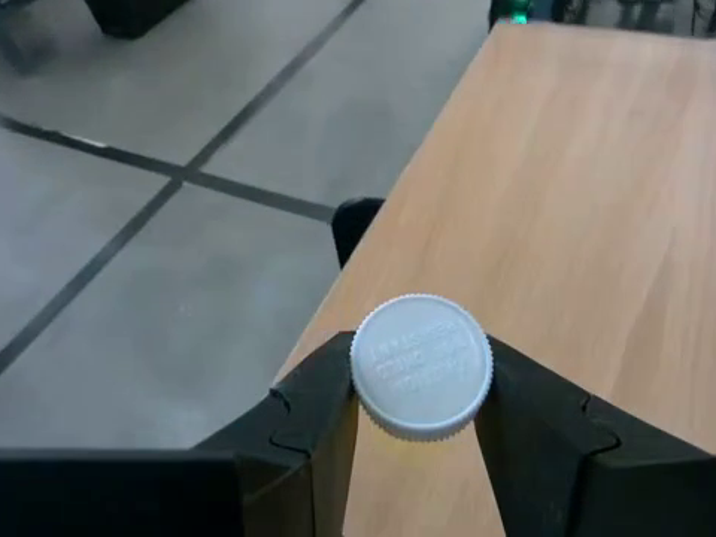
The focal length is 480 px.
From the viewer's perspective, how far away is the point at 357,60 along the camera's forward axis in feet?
7.357

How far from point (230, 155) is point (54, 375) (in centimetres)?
98.9

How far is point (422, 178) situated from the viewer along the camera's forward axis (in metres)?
0.279

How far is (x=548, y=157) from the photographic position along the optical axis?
274 mm

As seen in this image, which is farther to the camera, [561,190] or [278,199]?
[278,199]

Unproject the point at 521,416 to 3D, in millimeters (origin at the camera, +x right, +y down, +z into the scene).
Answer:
(26, 24, 76)

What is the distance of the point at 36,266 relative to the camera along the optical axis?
171.5 cm

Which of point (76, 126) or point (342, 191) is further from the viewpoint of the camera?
point (76, 126)

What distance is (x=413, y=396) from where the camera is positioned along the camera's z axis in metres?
0.085

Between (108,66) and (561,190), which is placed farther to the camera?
(108,66)

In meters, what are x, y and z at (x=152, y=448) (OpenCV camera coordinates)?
(-0.513, 0.451, 1.223)

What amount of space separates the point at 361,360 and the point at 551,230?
0.184 meters

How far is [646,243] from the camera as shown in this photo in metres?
0.227

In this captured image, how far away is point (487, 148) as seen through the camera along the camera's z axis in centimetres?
28.6

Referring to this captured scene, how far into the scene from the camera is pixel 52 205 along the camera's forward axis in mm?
1913

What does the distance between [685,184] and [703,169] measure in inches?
0.66

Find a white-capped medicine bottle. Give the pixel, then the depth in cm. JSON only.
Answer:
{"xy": [421, 366], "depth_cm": 8.7}

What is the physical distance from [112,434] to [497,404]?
141.4 cm
